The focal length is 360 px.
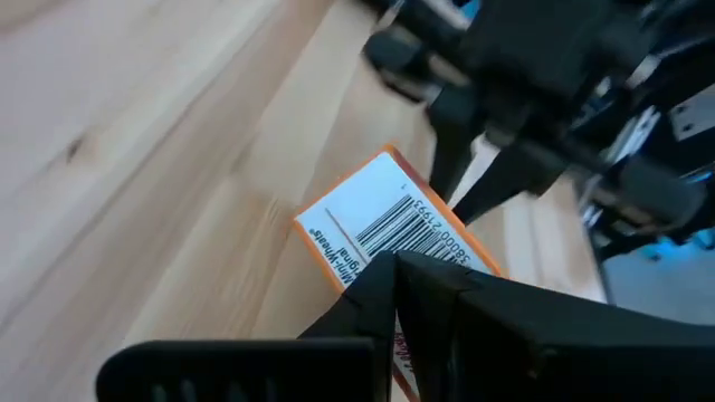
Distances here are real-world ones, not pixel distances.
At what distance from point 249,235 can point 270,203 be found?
0.026 metres

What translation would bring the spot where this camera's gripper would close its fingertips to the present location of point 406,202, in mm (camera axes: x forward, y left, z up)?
(24, -7, 19)

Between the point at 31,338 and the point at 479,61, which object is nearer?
the point at 31,338

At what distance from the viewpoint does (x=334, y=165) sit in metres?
0.260

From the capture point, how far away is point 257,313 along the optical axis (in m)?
0.174

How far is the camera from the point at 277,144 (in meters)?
0.238

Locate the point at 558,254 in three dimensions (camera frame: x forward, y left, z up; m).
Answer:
(0.381, -0.209, -0.053)

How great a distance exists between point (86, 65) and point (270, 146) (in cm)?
10.2

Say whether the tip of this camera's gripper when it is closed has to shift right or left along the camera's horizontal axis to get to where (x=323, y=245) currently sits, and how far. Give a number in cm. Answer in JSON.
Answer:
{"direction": "left", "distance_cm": 2.3}

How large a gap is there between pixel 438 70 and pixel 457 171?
58 mm

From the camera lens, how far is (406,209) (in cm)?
13.3

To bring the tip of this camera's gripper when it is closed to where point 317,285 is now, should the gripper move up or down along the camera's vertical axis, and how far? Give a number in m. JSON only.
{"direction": "down", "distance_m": 0.027}

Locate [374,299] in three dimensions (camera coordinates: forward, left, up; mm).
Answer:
(70, -3, -19)

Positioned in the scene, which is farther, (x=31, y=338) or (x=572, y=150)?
(x=572, y=150)

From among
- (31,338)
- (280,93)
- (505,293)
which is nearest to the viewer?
(505,293)

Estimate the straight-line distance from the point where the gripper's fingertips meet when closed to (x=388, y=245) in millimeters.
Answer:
19

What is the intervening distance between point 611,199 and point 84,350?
0.230 m

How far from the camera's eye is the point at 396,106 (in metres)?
0.345

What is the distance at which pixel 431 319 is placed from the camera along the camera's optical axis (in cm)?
7.0

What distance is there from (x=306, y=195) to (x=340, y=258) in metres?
0.110

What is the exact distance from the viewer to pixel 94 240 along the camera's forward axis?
0.485 feet

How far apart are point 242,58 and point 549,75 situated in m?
0.199

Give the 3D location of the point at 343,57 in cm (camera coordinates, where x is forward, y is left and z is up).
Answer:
(33.2, 1.6, 13.4)

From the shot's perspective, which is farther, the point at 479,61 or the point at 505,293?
the point at 479,61

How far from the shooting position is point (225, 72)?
237 millimetres

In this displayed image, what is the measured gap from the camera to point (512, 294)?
2.55 inches

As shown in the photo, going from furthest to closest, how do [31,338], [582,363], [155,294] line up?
[155,294], [31,338], [582,363]
